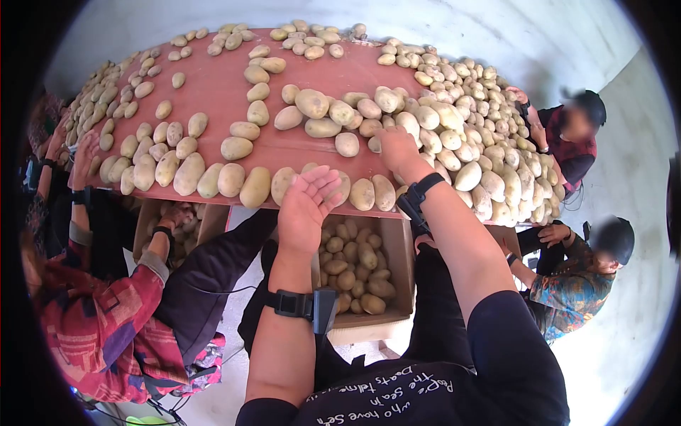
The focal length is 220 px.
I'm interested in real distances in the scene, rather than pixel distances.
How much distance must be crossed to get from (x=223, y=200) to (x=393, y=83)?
626mm

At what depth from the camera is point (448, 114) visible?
0.458 meters

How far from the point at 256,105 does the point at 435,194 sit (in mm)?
446

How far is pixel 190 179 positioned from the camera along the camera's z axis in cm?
35.8

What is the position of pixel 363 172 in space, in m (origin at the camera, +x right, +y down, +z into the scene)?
(0.029, -0.085, 0.522)

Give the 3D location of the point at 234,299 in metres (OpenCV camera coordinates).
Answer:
(-0.447, 0.349, 0.690)

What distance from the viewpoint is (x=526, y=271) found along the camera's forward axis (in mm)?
573

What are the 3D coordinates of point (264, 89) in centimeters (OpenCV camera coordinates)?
(-23.4, -31.5, 48.6)

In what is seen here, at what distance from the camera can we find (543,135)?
2.192 ft

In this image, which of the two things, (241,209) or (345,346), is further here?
(241,209)

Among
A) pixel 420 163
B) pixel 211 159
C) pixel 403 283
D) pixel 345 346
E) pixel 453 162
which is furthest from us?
pixel 345 346

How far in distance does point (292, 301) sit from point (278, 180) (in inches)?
9.43

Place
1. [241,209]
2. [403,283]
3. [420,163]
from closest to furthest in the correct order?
1. [420,163]
2. [403,283]
3. [241,209]

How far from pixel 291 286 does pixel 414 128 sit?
0.437 metres

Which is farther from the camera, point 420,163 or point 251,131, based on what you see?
point 251,131

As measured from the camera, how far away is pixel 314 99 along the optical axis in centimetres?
41.6

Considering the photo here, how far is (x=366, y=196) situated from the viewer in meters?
0.444

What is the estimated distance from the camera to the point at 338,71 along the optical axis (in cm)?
60.7

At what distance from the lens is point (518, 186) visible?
46.9cm

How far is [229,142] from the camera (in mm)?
406

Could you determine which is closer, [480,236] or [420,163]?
[480,236]

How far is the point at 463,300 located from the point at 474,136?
1.664ft

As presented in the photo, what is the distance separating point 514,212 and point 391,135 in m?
0.461
